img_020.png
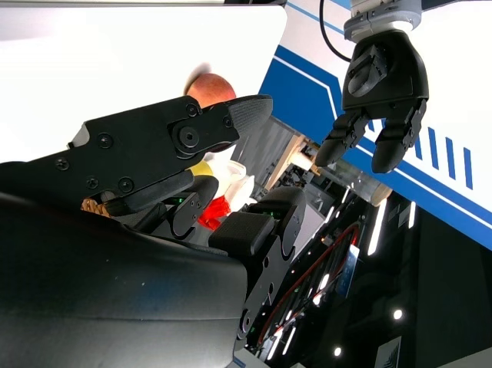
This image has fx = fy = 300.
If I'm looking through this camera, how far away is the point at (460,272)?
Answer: 2.894 meters
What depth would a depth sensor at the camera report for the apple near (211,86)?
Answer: 0.392 meters
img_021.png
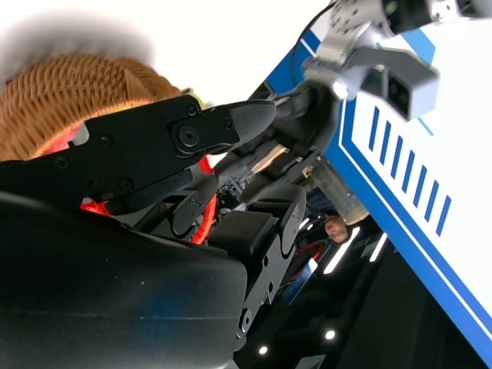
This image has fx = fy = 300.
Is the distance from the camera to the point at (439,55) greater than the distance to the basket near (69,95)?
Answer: yes
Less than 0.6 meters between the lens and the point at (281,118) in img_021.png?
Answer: yes
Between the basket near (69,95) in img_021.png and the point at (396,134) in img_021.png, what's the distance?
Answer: 1.007 meters
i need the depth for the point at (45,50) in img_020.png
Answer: 0.200 meters
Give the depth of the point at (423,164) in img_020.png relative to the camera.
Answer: 1.051 meters
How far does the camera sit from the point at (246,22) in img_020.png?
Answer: 0.432 meters
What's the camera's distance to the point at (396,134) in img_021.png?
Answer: 1.019 meters
